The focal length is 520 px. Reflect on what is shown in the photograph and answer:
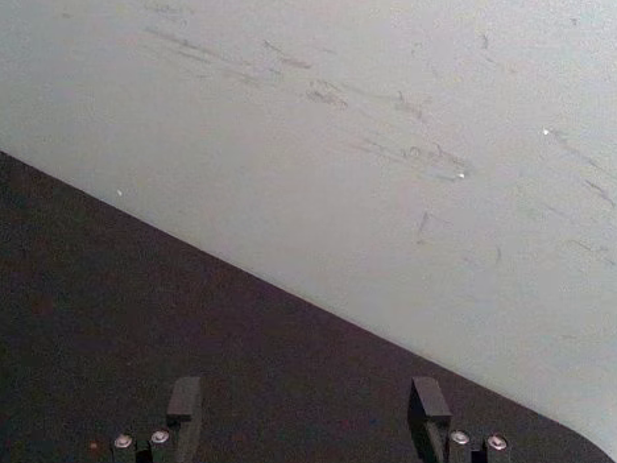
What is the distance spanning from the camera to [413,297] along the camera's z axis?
0.439m

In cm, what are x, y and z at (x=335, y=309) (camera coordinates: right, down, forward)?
(2.3, 6.9, 46.0)

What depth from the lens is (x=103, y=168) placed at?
18.28 inches

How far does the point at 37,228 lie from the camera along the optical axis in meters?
0.394

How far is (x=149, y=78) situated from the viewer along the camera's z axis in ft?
1.386

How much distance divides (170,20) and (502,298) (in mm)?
343

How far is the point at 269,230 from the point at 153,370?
16.3 cm

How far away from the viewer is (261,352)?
1.234 feet

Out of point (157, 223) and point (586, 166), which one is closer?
point (586, 166)

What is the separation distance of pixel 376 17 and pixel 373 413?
27.9 centimetres

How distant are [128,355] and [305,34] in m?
0.258

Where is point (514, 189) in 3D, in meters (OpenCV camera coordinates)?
(0.151, -0.031, 0.387)

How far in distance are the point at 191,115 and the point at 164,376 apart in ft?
0.700

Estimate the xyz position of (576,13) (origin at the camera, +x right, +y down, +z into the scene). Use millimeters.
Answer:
(171, -139, 338)

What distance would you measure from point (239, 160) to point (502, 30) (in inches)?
8.54

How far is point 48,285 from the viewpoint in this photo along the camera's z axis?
35.2 cm

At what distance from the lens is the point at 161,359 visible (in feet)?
1.110

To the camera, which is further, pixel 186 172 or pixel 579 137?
pixel 186 172

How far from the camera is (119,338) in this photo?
33.9cm

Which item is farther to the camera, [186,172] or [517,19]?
[186,172]

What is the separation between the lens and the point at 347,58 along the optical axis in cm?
38.1
